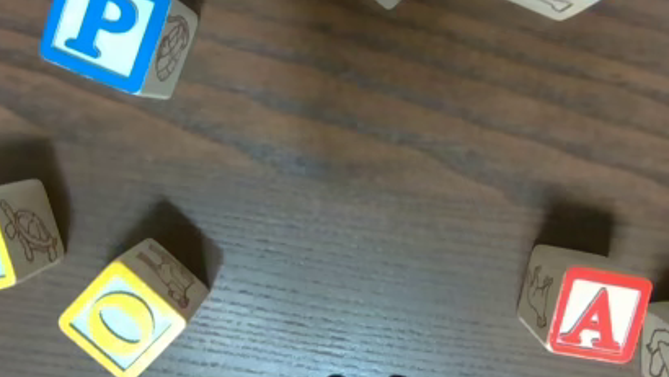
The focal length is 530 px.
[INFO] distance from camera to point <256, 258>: 192 mm.
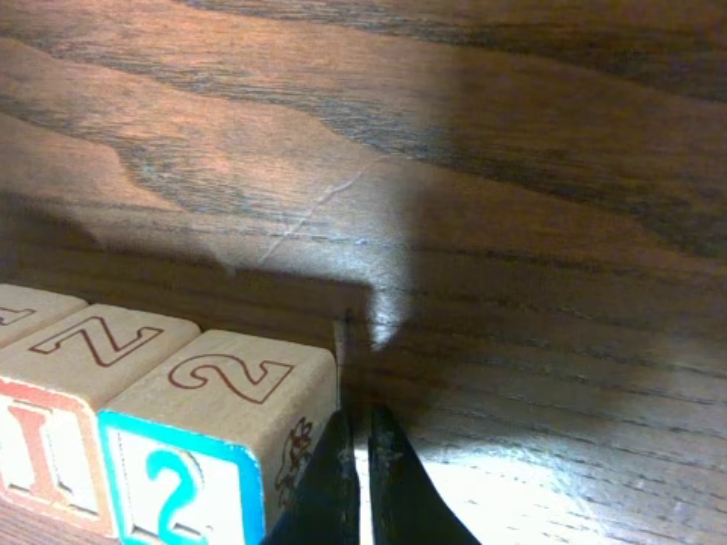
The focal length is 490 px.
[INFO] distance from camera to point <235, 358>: 90 mm.
